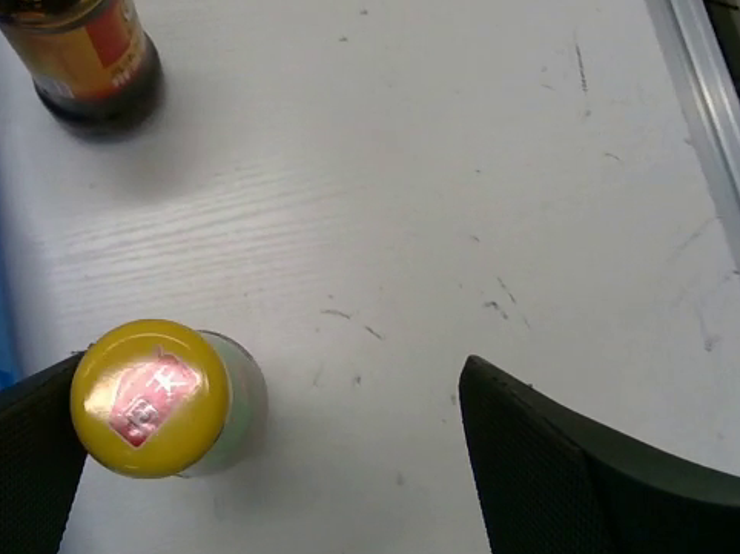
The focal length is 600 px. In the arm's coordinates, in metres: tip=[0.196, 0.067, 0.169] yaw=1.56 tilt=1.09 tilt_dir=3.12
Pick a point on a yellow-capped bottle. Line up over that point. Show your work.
Yellow-capped bottle: pixel (168, 395)
Spot straight below the gripper: (284, 398)
Gap right in the picture ≈ -0.023 m
Gap up in the picture ≈ -0.007 m
Picture right, in the arm's axes = (cos(yaw), sin(yaw)) = (cos(1.56), sin(1.56)) = (0.011, 1.000)
Picture up, in the arm's axes = (-sin(yaw), cos(yaw)) = (-1.000, 0.011)
Move = gap right × picture right + gap up × picture up = -0.023 × (0.011, 1.000) + (-0.007) × (-1.000, 0.011) = (0.007, -0.023) m
New position = tip + move = (0.196, 0.067) + (0.007, -0.023) = (0.203, 0.044) m
Length of the move = √(0.007² + (-0.023)²) = 0.024 m
Lined up already (within 0.02 m)? 0.024 ≥ 0.02, so no
